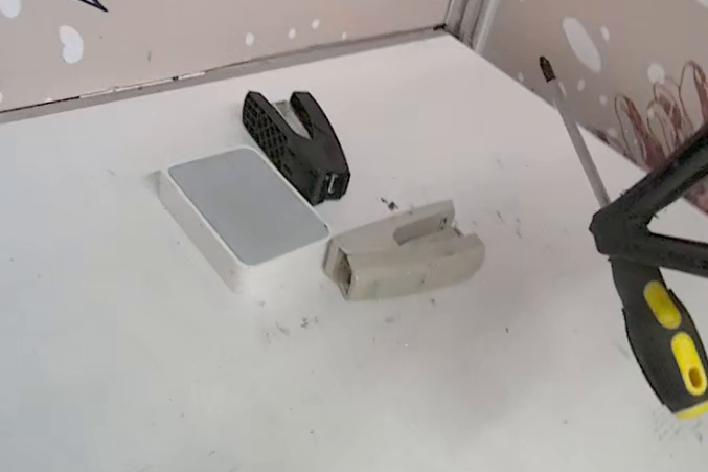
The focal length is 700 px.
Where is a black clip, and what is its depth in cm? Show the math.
Position in the image: (310, 161)
Edge pixels: (273, 104), (339, 198)
Apparent size = √((339 − 273)² + (198 − 104)²) = 115 px
Real size ≈ 8.3 cm
Distance from the camera = focal length × real size / apparent size = 700 × 8.3 / 115 = 50.5 cm
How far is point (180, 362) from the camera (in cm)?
37.2
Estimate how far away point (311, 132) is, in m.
0.530
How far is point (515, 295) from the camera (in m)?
0.484
